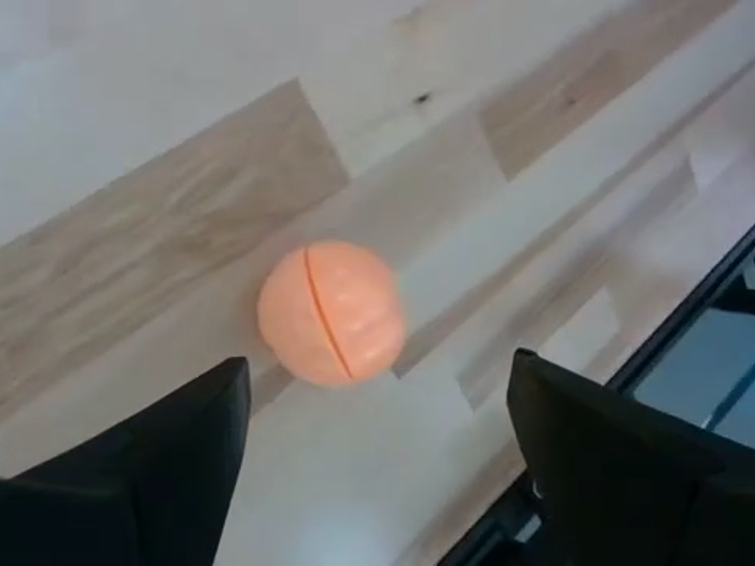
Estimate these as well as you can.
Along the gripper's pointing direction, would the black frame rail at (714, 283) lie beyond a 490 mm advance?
no

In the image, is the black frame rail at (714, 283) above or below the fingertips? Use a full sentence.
In the image, the black frame rail at (714, 283) is above the fingertips.

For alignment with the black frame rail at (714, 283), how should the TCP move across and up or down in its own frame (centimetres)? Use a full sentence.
The alignment correction needed for the black frame rail at (714, 283) in the tool frame is 24.8 cm right and 5.7 cm down.

